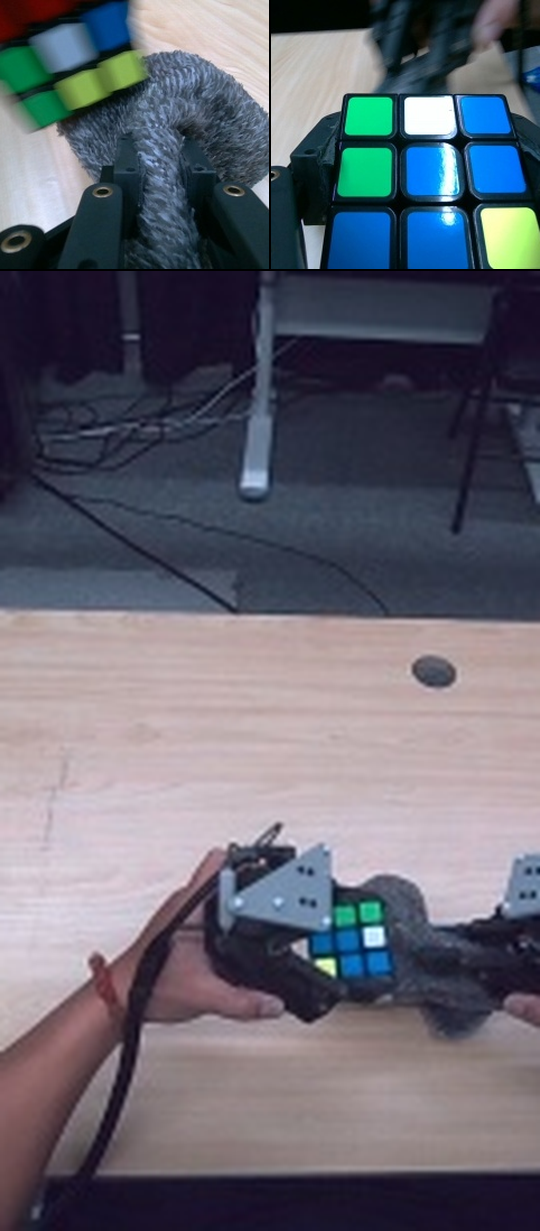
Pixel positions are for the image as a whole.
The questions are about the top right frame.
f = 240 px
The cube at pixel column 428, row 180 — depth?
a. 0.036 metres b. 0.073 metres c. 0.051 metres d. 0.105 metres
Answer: b
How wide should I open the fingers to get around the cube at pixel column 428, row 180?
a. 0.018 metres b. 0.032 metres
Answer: a
